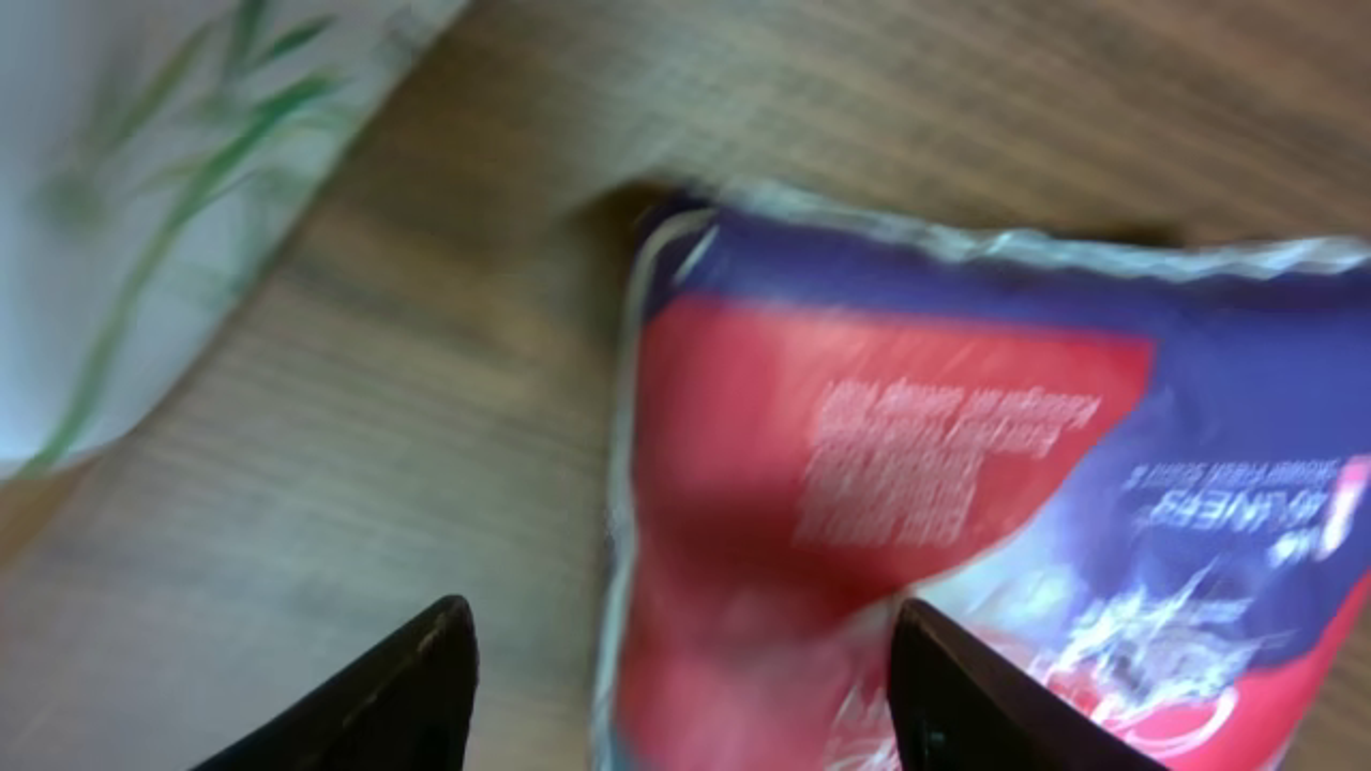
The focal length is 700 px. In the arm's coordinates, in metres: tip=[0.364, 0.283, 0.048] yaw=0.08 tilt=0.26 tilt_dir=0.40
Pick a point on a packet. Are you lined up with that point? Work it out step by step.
Packet: at (1012, 425)
Where the gripper would land: (651, 565)
Gap right in the image ≈ 0.056 m
Gap up in the image ≈ 0.022 m
Image right, in the arm's axes = (cos(yaw), sin(yaw)) = (cos(0.08), sin(0.08)) = (0.997, 0.080)
Image up, in the arm's axes = (-sin(yaw), cos(yaw)) = (-0.080, 0.997)
Move = gap right · image right + gap up · image up = 0.056 · (0.997, 0.080) + 0.022 · (-0.080, 0.997) = (0.054, 0.026) m
New position = tip + move = (0.364, 0.283) + (0.054, 0.026) = (0.418, 0.309) m
Length of the move = √(0.054² + 0.026²) = 0.060 m
Lined up (within 0.02 m)? 0.060 ≥ 0.02, so no
